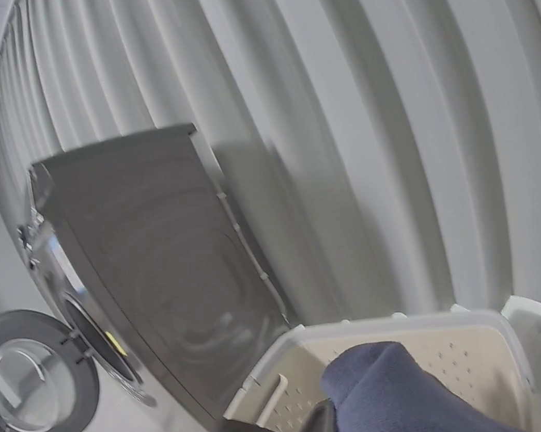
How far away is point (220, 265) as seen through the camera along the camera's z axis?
2.164 ft

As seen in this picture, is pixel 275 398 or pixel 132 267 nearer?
pixel 275 398

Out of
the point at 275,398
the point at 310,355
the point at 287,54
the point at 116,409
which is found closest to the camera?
the point at 275,398

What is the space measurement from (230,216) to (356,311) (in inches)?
19.15

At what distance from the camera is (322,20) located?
1.859ft

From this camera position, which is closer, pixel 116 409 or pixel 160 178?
pixel 160 178

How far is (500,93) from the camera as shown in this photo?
0.443 metres

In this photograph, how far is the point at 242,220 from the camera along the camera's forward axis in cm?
81.2

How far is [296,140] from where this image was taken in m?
0.724

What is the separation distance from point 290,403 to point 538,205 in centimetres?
70.5

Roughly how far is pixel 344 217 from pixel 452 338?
1.635ft

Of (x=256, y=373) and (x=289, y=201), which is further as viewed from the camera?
(x=289, y=201)

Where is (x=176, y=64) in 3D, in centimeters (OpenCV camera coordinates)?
(-30.3, -47.2, 80.1)

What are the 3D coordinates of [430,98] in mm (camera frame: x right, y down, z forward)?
(338, -279, 515)

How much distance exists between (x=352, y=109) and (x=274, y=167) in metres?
0.301

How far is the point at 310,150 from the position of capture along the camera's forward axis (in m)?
0.729

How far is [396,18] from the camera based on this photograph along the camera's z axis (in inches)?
19.52

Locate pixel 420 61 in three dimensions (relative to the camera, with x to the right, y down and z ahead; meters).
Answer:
(0.304, -0.354, 0.496)

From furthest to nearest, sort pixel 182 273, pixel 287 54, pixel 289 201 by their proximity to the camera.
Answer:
pixel 289 201
pixel 287 54
pixel 182 273

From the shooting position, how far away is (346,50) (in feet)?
1.832

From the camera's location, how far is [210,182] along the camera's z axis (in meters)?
0.717

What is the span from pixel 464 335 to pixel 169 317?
0.528 metres

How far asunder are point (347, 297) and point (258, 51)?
0.755 meters
